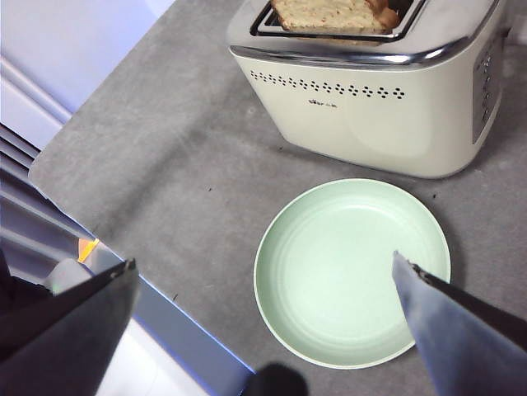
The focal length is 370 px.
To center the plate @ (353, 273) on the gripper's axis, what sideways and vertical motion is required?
right: 0.089 m, down: 0.144 m
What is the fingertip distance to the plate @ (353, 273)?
0.278 m
